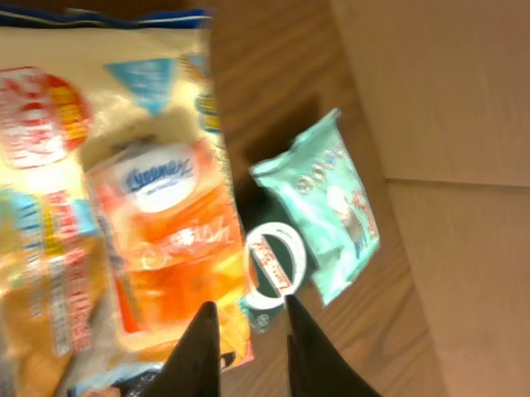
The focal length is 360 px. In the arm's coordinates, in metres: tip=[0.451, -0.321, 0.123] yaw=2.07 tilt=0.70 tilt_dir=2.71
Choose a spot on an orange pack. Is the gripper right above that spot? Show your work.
Orange pack: at (179, 257)
Where the gripper would land: (155, 278)
Offset right in the image ≈ 0.008 m
Offset up in the image ≈ 0.009 m
Image right, in the arm's axes = (cos(yaw), sin(yaw)) = (cos(2.07), sin(2.07)) = (-0.479, 0.878)
Image up, in the arm's axes = (-sin(yaw), cos(yaw)) = (-0.878, -0.479)
Move = offset right · image right + offset up · image up = 0.008 · (-0.479, 0.878) + 0.009 · (-0.878, -0.479) = (-0.012, 0.003) m
Goal = tip + move = (0.451, -0.321) + (-0.012, 0.003) = (0.439, -0.318) m
Distance to move = √((-0.012)² + 0.003²) = 0.012 m
Lined up (within 0.02 m)? 0.012 < 0.02, so yes
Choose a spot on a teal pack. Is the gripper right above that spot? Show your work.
Teal pack: at (308, 176)
Where the gripper would land: (155, 278)
Offset right in the image ≈ 0.118 m
Offset up in the image ≈ 0.044 m
Image right, in the arm's axes = (cos(yaw), sin(yaw)) = (cos(2.07), sin(2.07)) = (-0.479, 0.878)
Image up, in the arm's axes = (-sin(yaw), cos(yaw)) = (-0.878, -0.479)
Move = offset right · image right + offset up · image up = 0.118 · (-0.479, 0.878) + 0.044 · (-0.878, -0.479) = (-0.095, 0.083) m
Goal = tip + move = (0.451, -0.321) + (-0.095, 0.083) = (0.356, -0.238) m
Distance to move = √((-0.095)² + 0.083²) = 0.126 m
Lined up (within 0.02 m)? 0.126 ≥ 0.02, so no
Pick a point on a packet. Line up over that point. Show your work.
Packet: at (43, 97)
Where the gripper would land: (155, 278)
Offset right in the image ≈ -0.038 m
Offset up in the image ≈ 0.072 m
Image right, in the arm's axes = (cos(yaw), sin(yaw)) = (cos(2.07), sin(2.07)) = (-0.479, 0.878)
Image up, in the arm's axes = (-sin(yaw), cos(yaw)) = (-0.878, -0.479)
Move = offset right · image right + offset up · image up = -0.038 · (-0.479, 0.878) + 0.072 · (-0.878, -0.479) = (-0.045, -0.068) m
Goal = tip + move = (0.451, -0.321) + (-0.045, -0.068) = (0.406, -0.389) m
Distance to move = √((-0.045)² + (-0.068)²) = 0.082 m
Lined up to begin with (within 0.02 m)? 0.082 ≥ 0.02, so no
